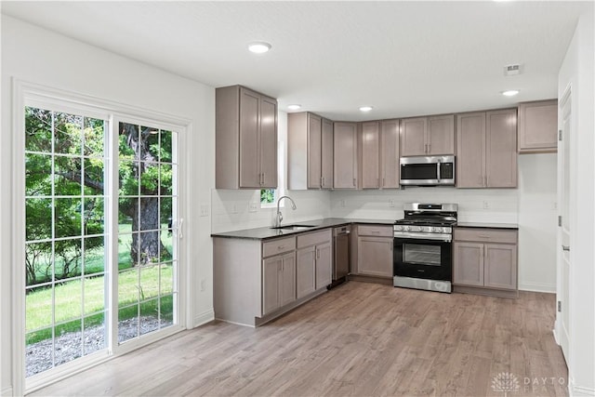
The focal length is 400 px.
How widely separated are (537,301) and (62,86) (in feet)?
17.6

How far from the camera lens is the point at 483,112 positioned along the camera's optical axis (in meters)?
5.31

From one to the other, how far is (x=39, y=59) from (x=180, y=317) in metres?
2.46

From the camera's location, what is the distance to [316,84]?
4.06m

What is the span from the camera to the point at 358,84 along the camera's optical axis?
160 inches

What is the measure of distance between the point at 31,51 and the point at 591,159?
3637mm

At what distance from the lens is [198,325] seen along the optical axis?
3967 mm

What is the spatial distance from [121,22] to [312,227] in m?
3.11

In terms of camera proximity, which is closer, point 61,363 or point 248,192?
point 61,363

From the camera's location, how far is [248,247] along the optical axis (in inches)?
156

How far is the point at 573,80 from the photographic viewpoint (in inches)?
107

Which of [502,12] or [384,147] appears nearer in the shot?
[502,12]

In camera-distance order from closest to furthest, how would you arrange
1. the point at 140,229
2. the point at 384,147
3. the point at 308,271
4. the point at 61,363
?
the point at 61,363
the point at 140,229
the point at 308,271
the point at 384,147

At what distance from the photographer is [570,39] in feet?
9.36

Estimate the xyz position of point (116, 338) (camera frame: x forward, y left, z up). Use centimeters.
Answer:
(324, 146, -113)

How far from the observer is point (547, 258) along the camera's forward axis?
5230 millimetres

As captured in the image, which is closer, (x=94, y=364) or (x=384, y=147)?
(x=94, y=364)

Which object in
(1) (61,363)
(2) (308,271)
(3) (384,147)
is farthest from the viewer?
(3) (384,147)

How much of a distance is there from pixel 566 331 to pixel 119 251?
3552 millimetres

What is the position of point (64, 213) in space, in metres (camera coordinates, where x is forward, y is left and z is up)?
(2.88, 1.67, -0.11)

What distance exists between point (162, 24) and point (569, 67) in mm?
2907

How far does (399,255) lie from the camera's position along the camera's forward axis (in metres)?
5.52

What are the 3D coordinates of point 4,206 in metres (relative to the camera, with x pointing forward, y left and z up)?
(2.46, 1.80, -0.05)
